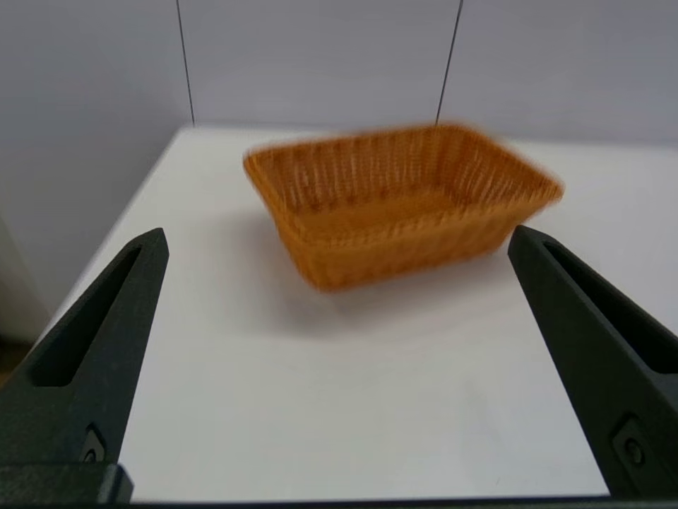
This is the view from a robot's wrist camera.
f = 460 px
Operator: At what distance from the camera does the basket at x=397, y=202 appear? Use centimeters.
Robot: 57.8
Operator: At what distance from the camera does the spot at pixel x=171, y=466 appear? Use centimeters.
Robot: 30.1
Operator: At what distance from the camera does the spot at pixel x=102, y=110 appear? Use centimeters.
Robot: 72.9
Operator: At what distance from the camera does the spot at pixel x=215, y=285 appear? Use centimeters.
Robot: 44.4
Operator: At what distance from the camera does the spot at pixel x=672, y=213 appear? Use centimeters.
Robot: 61.9
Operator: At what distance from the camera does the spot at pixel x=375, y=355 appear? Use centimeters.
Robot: 39.2
